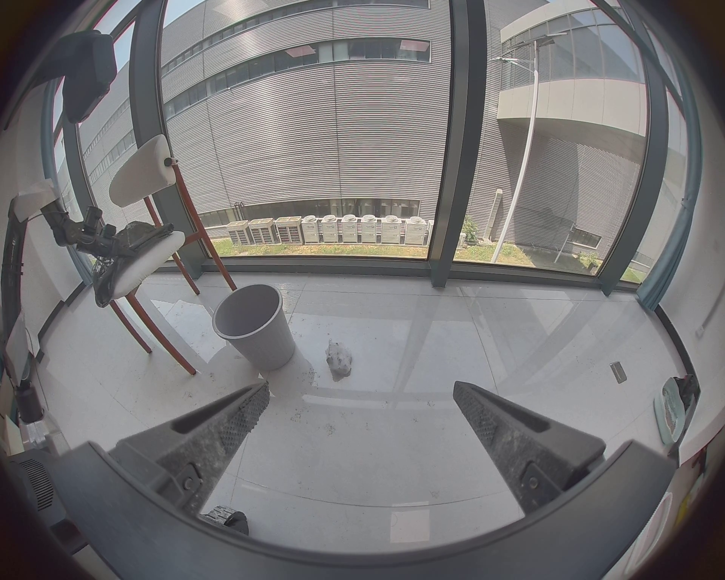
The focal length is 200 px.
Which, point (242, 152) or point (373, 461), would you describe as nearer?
point (373, 461)

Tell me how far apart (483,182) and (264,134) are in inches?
39.64

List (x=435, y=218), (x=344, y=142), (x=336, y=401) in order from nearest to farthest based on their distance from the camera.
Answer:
(x=336, y=401) → (x=344, y=142) → (x=435, y=218)

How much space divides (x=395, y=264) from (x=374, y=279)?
0.441 ft

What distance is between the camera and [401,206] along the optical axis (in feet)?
2.85

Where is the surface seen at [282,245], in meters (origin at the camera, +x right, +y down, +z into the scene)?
(-0.453, -0.260, 1.068)

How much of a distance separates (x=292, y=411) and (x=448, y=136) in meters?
1.15

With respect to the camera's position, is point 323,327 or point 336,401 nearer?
point 336,401

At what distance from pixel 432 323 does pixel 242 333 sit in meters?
0.74

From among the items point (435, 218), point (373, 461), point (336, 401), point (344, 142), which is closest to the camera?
point (373, 461)

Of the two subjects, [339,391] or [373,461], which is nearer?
[373,461]

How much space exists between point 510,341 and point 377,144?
0.99 metres

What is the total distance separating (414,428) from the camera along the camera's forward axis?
0.49m

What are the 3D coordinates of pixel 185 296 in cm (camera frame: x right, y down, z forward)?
(-105.7, 3.2, 93.2)

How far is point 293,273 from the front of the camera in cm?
105.5

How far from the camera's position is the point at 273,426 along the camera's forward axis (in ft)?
1.61

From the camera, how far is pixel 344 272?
1.03 m

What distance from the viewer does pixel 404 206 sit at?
867 millimetres

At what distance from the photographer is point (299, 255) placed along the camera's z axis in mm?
1092

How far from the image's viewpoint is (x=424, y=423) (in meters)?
0.50

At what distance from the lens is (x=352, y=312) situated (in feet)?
2.74

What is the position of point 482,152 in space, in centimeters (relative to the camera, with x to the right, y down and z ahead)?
(51.8, -58.9, 64.4)

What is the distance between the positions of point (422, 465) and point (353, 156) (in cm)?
111.9
